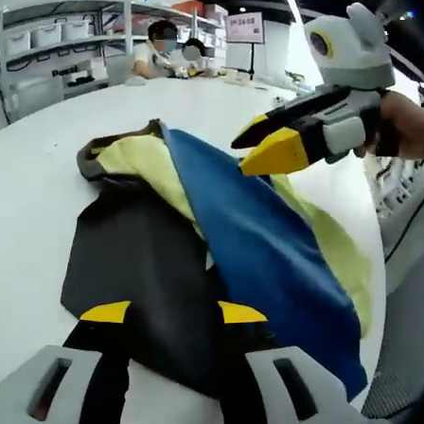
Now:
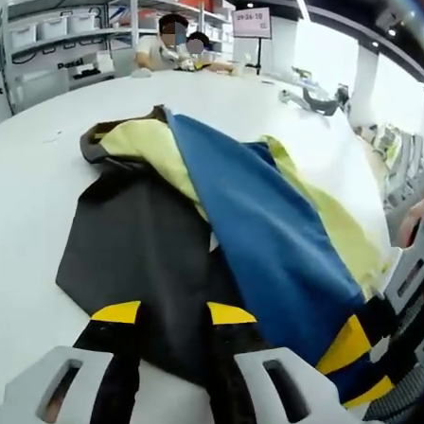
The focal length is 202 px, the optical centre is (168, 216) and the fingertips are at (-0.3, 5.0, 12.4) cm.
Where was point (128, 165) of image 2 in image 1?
[125, 183]
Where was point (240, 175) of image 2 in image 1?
[236, 192]
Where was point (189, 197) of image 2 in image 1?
[187, 217]
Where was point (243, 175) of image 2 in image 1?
[239, 192]
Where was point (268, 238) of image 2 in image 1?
[262, 254]
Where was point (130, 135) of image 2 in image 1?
[126, 153]
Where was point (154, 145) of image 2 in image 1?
[151, 163]
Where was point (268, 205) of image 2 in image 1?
[262, 222]
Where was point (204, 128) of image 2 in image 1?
[200, 144]
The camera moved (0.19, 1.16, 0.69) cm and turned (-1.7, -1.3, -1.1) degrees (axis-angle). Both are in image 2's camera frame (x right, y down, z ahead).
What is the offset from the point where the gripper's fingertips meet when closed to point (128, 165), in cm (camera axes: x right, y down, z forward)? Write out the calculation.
Same point in image 1: (125, 183)
Lens distortion: too large to triangulate
Depth by eye ~ 20.4 cm
Right of the camera ~ -4.2 cm
Down from the camera ~ -5.4 cm
From the fingertips = (right, down, depth) - fingertips = (-4.2, -5.4, 20.4) - (-0.3, 5.0, 12.4) = (-3.9, -10.4, 8.0) cm
Between the fingers? no
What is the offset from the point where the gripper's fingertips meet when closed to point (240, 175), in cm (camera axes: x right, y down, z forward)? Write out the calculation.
Same point in image 1: (236, 192)
Lens distortion: too large to triangulate
Depth by eye ~ 19.2 cm
Right of the camera ~ 7.3 cm
Down from the camera ~ -4.2 cm
From the fingertips = (right, down, depth) - fingertips = (7.3, -4.2, 19.2) - (-0.3, 5.0, 12.4) = (7.6, -9.2, 6.8) cm
Between the fingers? no
